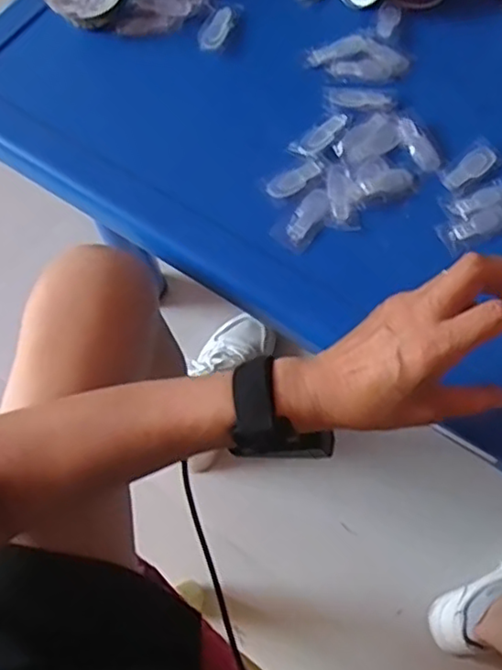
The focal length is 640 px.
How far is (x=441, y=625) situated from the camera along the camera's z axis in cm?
81.7

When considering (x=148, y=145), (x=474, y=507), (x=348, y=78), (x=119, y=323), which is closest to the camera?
(x=119, y=323)

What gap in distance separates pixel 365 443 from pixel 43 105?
1.964 feet

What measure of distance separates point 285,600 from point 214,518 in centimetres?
14.8

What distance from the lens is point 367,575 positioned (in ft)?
2.891

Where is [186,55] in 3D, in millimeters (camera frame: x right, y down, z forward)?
(-60, -269, 617)

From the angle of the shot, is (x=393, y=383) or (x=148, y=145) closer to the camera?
(x=393, y=383)

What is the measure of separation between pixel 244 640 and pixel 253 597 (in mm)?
54

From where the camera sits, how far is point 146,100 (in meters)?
0.642

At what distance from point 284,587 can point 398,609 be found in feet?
0.519

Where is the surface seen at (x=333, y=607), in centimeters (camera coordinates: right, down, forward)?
(11.6, 37.1, 87.8)

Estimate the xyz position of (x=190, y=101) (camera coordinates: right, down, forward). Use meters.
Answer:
(-0.058, -0.233, 0.640)

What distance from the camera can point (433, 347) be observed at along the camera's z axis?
1.137 feet

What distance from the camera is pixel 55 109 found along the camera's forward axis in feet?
2.069

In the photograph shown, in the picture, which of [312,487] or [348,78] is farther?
[312,487]

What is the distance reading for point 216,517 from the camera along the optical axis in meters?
0.924

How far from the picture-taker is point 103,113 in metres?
0.643

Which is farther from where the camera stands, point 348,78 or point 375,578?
point 375,578

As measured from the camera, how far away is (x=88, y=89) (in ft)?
2.065

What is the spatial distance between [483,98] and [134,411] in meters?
0.431

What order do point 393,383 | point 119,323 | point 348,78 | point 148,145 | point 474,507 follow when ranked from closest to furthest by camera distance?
point 393,383 < point 119,323 < point 348,78 < point 148,145 < point 474,507

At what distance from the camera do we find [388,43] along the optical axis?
58.1cm

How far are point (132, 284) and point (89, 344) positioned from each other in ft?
0.180
